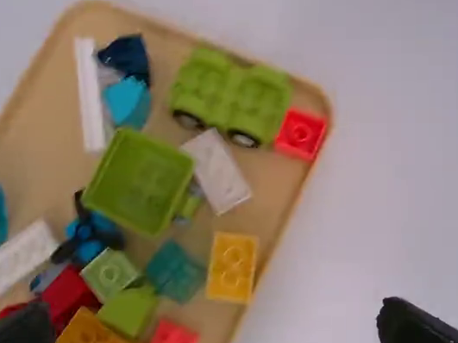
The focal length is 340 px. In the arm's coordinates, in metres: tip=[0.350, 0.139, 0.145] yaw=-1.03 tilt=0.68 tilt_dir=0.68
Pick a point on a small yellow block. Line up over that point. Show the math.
Small yellow block: pixel (233, 266)
Spot straight below the gripper: (239, 287)
Gap right in the image ≈ -0.005 m
Gap up in the image ≈ 0.016 m
Image right, in the arm's axes = (cos(yaw), sin(yaw)) = (cos(-1.03), sin(-1.03)) = (0.515, -0.857)
Image up, in the arm's axes = (-sin(yaw), cos(yaw)) = (0.857, 0.515)
Move = gap right × image right + gap up × image up = -0.005 × (0.515, -0.857) + 0.016 × (0.857, 0.515) = (0.011, 0.013) m
New position = tip + move = (0.350, 0.139) + (0.011, 0.013) = (0.361, 0.152) m
Distance to move = √(0.011² + 0.013²) = 0.017 m
Lined up to begin with (within 0.02 m)? 0.017 < 0.02, so yes
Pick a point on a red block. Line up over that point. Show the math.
Red block: pixel (302, 134)
Spot straight below the gripper: (239, 287)
Gap right in the image ≈ 0.051 m
Gap up in the image ≈ 0.115 m
Image right, in the arm's axes = (cos(yaw), sin(yaw)) = (cos(-1.03), sin(-1.03)) = (0.515, -0.857)
Image up, in the arm's axes = (-sin(yaw), cos(yaw)) = (0.857, 0.515)
Move = gap right × image right + gap up × image up = 0.051 × (0.515, -0.857) + 0.115 × (0.857, 0.515) = (0.125, 0.016) m
New position = tip + move = (0.350, 0.139) + (0.125, 0.016) = (0.475, 0.155) m
Distance to move = √(0.125² + 0.016²) = 0.126 m
Lined up to begin with (within 0.02 m)? 0.126 ≥ 0.02, so no
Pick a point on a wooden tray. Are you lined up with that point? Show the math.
Wooden tray: pixel (36, 153)
Spot straight below the gripper: (239, 287)
Gap right in the image ≈ -0.180 m
Gap up in the image ≈ 0.115 m
Image right, in the arm's axes = (cos(yaw), sin(yaw)) = (cos(-1.03), sin(-1.03)) = (0.515, -0.857)
Image up, in the arm's axes = (-sin(yaw), cos(yaw)) = (0.857, 0.515)
Move = gap right × image right + gap up × image up = -0.180 × (0.515, -0.857) + 0.115 × (0.857, 0.515) = (0.006, 0.213) m
New position = tip + move = (0.350, 0.139) + (0.006, 0.213) = (0.356, 0.352) m
Distance to move = √(0.006² + 0.213²) = 0.213 m
Lined up (within 0.02 m)? 0.213 ≥ 0.02, so no
